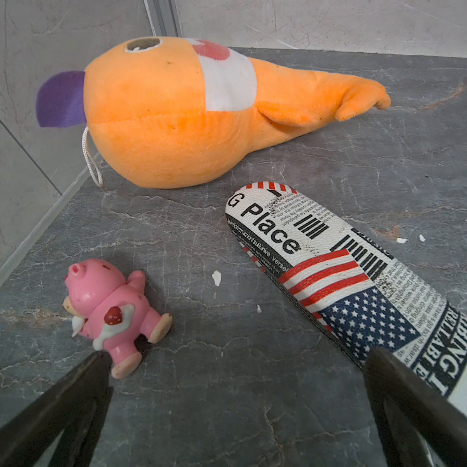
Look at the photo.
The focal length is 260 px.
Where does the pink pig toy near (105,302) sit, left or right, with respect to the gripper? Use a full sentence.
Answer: Measured against the claw, the pink pig toy near (105,302) lies left.
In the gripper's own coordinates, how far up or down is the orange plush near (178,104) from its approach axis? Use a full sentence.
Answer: The TCP, moving up or down in the tool frame to center on the orange plush near (178,104), needs to go 8 cm up.
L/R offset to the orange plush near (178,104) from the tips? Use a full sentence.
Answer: The horizontal offset in the image from the tool tip to the orange plush near (178,104) is 3 cm left.
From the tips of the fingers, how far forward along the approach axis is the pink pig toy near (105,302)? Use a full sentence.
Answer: The remaining forward travel before the fingers are even with the pink pig toy near (105,302) is 4 cm.
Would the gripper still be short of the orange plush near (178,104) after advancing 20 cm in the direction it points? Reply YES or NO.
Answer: NO
